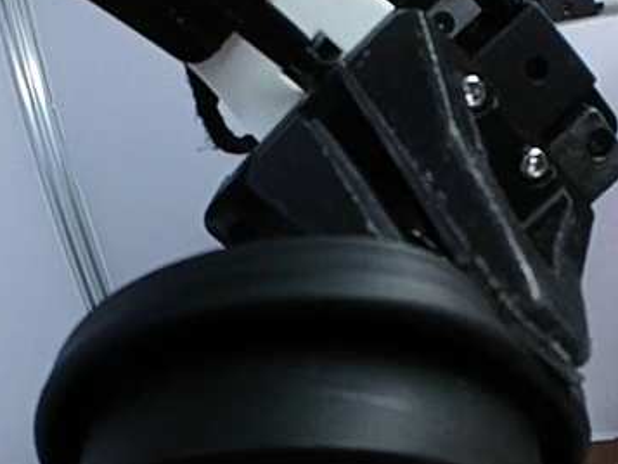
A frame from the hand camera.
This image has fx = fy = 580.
From the camera's viewpoint, the closer of the point at (527, 170) and the point at (149, 447) is the point at (149, 447).
The z-distance from the camera to the point at (542, 47) is 12.9cm.
The estimated depth of the point at (399, 38) from the camera is 11.1cm.
From where the picture was taken, the point at (570, 87) is about 13.0cm away.
Along the camera's viewing axis, the point at (47, 319) is 70.2cm out.
